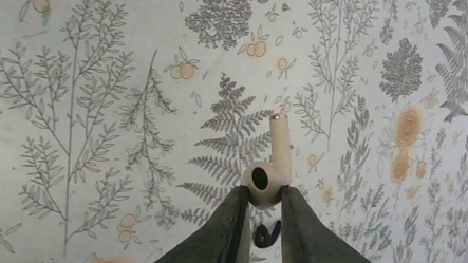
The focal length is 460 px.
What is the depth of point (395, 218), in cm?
47.8
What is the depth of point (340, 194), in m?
0.418
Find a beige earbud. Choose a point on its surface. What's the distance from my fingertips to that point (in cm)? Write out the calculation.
Where the fingertips would meet: pixel (264, 196), depth ≈ 14.9 cm
Beige earbud: pixel (267, 176), depth ≈ 14.0 cm
Ahead = object depth − fingertip depth = 14.0 − 14.9 = -0.9 cm
Right of the fingertips ≈ 0.1 cm
Down from the fingertips ≈ -0.7 cm
Straight-line distance = √(ahead² + right² + down²) = √((-0.9)² + 0.1² + (-0.7)²) = 1.1 cm
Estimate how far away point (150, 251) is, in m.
0.313
